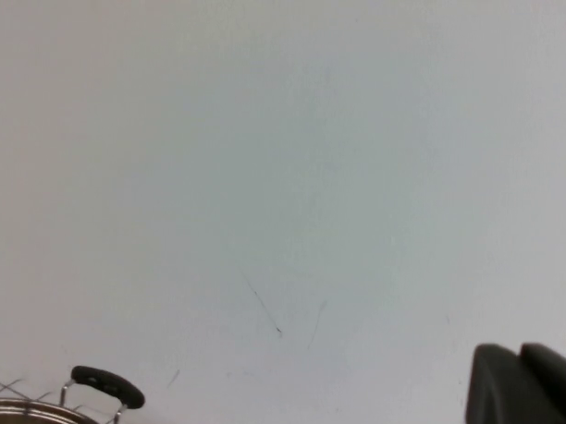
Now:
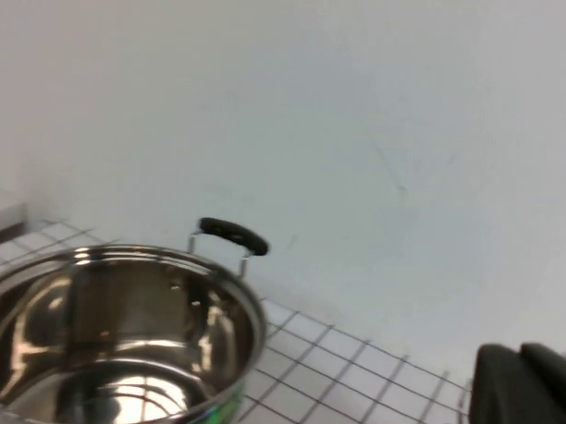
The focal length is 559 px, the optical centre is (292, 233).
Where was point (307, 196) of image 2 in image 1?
[192, 330]
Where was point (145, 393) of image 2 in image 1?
out of view
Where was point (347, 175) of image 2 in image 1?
[230, 313]
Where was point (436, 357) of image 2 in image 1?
out of view
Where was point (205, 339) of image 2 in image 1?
out of view
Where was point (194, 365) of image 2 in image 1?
out of view
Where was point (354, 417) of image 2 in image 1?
out of view
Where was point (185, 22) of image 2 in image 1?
[76, 163]
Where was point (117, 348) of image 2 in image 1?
out of view
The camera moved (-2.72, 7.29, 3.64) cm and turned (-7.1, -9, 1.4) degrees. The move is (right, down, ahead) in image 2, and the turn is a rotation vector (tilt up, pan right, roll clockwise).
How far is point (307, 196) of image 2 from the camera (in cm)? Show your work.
Match in image 1: (192, 330)
Lens distortion: small
With the camera's turn undone = (192, 330) rotated by (7.1, 9, -1.4) degrees = (283, 260)
Parallax in y = 260 - 196 = 64 px
Pixels from centre = 260 - 233 = 27 px
Depth = (focal length · move down - pixels from centre · move ahead) / parallax = (559 · 7.29 - 27 · 3.64) / 64 = (4075.11 - 98.28) / 64 = 3976.83 / 64 = 62.1 cm
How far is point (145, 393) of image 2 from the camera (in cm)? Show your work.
Match in image 1: out of view, so can't triangulate
Depth by eye ≈ 51.2 cm
